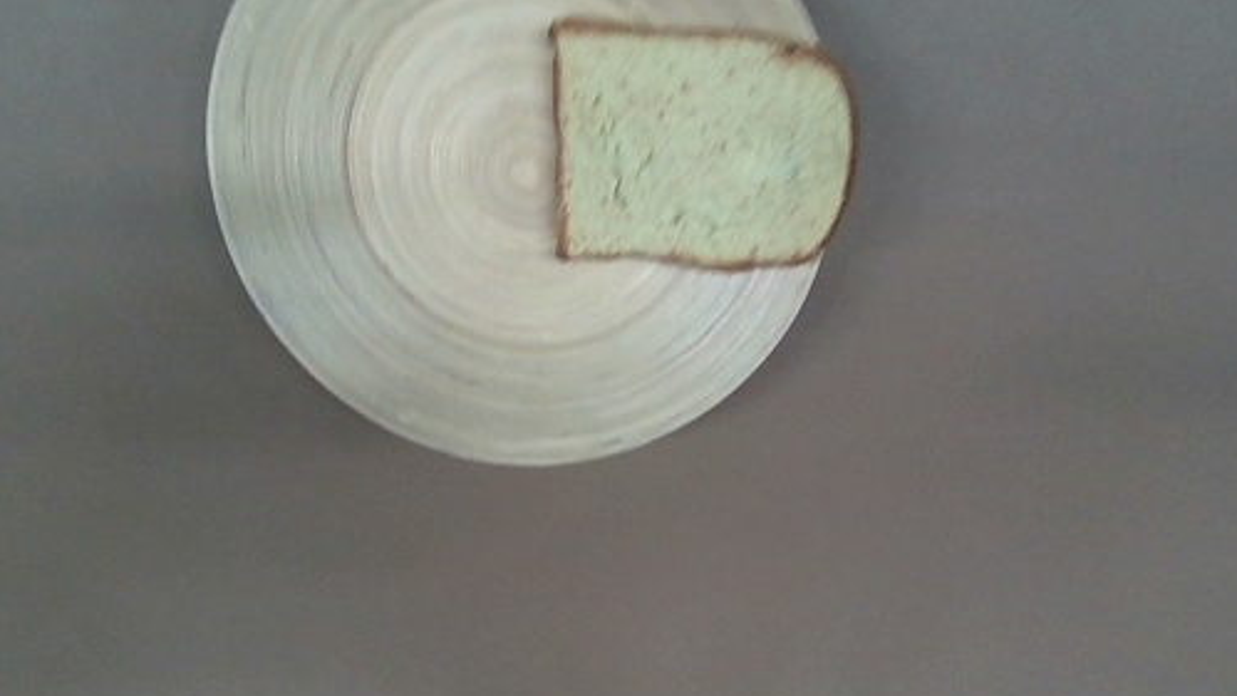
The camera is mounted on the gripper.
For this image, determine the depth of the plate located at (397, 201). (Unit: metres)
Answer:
0.493 metres or so.
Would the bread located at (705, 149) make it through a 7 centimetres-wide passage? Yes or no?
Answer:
No.
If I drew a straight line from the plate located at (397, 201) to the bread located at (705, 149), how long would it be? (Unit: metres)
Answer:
Roughly 0.162 metres in a straight line.
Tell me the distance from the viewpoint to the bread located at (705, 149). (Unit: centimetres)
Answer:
44.9 centimetres.
